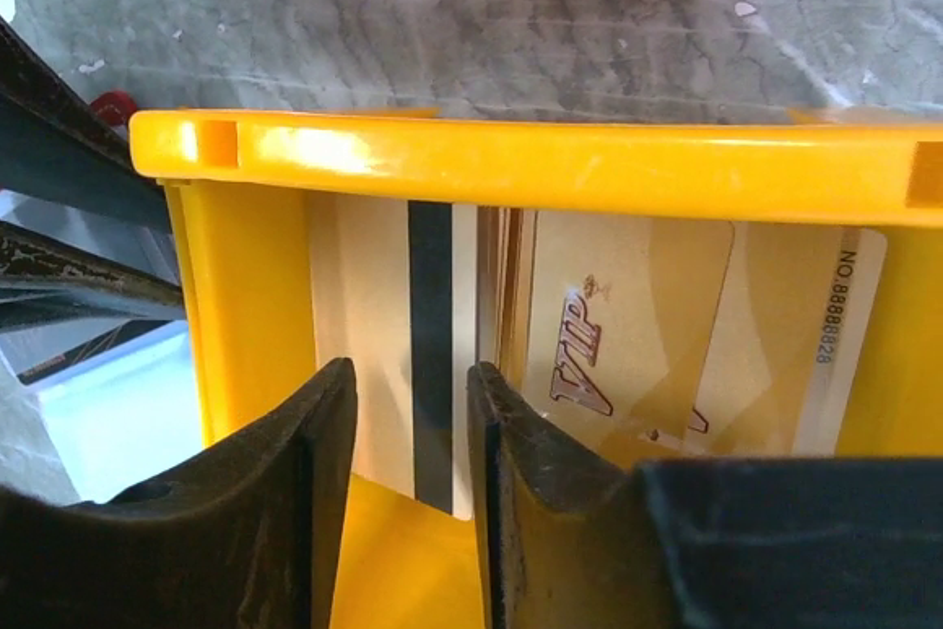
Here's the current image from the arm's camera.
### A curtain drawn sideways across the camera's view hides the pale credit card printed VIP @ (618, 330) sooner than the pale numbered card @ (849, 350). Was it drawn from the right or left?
left

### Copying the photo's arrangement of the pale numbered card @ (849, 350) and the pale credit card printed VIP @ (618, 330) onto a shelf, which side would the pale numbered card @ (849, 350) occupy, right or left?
right

